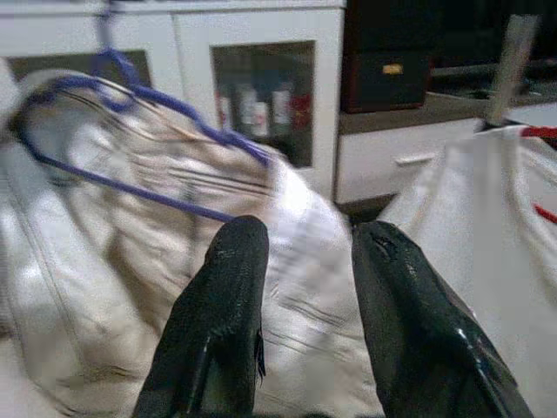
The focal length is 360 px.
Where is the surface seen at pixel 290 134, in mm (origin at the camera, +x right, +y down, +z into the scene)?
(23, -195, 909)

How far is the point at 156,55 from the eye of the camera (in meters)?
0.69

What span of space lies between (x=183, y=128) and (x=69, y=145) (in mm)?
105

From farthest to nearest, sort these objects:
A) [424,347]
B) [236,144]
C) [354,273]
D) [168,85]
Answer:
[168,85]
[236,144]
[354,273]
[424,347]

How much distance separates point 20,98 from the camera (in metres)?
0.24

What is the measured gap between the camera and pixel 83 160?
258 mm

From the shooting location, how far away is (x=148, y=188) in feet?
0.79

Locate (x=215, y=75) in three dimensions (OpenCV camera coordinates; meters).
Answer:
(-0.145, -0.298, 0.778)

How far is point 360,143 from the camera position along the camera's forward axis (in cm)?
93.0

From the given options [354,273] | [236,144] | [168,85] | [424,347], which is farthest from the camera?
[168,85]

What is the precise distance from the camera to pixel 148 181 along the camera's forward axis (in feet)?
0.78

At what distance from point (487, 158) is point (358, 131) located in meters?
0.59

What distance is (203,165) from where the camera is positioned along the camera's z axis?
0.22m

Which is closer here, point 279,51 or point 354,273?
point 354,273

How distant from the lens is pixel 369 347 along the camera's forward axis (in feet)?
0.28

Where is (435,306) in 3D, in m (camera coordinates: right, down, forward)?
(0.028, 0.017, 0.063)

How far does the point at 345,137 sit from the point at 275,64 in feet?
0.82

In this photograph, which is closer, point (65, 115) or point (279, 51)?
point (65, 115)

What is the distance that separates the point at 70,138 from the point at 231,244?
23.6 centimetres

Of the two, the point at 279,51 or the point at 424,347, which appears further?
the point at 279,51

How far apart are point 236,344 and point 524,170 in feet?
1.17

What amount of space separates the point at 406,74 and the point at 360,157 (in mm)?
241

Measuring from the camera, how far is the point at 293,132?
914 millimetres
